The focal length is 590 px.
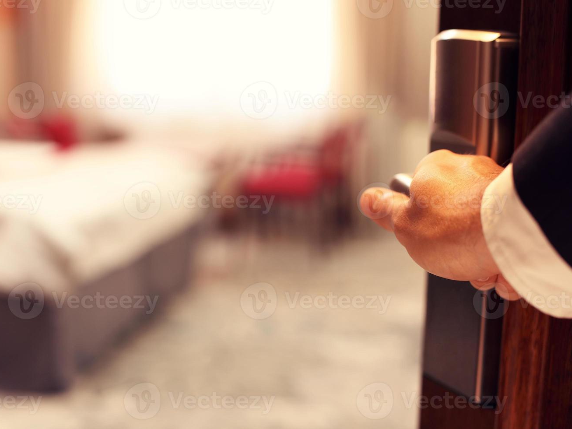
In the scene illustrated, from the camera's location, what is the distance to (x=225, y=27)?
4893mm

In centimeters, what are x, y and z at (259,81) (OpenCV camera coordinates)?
(-23, -112, 498)

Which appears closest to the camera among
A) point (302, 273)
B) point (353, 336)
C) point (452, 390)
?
point (452, 390)

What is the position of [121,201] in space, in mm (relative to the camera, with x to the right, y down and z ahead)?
(-720, -57, 2584)

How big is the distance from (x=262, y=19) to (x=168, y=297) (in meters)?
2.71

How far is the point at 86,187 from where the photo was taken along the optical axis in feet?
8.28

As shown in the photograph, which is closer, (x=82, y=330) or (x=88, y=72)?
(x=82, y=330)

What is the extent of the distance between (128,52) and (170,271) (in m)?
2.76

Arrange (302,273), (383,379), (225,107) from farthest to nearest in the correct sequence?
1. (225,107)
2. (302,273)
3. (383,379)

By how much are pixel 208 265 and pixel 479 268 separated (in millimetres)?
3546

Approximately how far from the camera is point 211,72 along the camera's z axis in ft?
16.3

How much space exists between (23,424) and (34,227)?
27.3 inches

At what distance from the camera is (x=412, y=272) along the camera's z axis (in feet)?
12.5

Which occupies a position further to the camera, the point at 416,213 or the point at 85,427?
the point at 85,427

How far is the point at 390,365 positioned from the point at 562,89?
7.13 feet

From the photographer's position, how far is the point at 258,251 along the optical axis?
4.28 meters

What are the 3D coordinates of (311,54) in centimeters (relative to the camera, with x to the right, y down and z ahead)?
(21, -132, 489)

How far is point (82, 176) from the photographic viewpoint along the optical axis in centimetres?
269

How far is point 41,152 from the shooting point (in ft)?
10.7

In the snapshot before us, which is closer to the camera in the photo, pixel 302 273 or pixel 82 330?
pixel 82 330

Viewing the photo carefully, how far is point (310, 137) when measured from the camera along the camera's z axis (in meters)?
4.93

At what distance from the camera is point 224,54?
16.2 ft

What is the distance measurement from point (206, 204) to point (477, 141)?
2.90 metres
